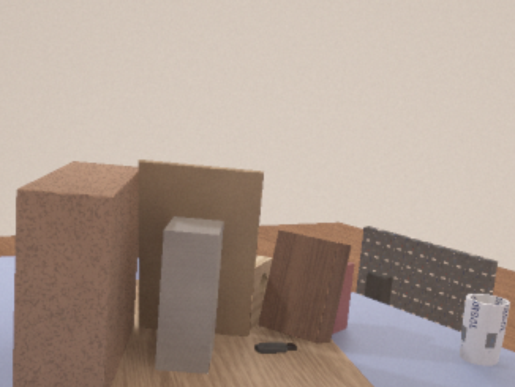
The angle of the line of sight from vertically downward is 82°.
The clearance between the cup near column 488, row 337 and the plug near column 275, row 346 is 185 millimetres.
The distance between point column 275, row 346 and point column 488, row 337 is 229 millimetres.
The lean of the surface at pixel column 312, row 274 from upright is 12°.
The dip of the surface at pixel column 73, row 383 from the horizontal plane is 90°.
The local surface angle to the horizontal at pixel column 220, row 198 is 72°.
